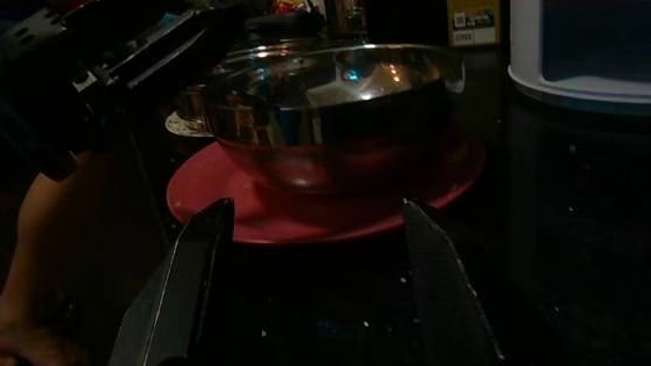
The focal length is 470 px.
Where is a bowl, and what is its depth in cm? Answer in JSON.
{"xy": [345, 118], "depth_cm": 23.6}
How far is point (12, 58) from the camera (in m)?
0.168
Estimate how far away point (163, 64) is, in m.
0.195
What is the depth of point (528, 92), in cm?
41.7
